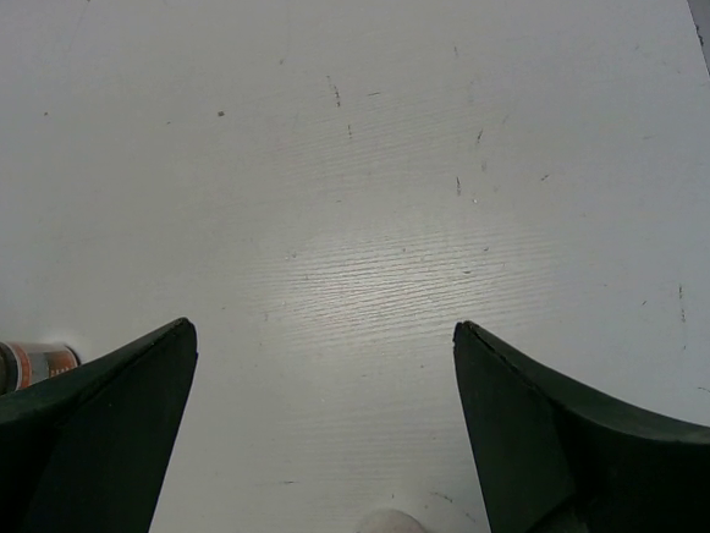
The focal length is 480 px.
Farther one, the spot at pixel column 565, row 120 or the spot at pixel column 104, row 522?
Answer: the spot at pixel column 565, row 120
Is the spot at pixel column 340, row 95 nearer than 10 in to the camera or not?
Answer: nope
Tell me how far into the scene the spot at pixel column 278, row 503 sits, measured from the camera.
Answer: 14.1 in
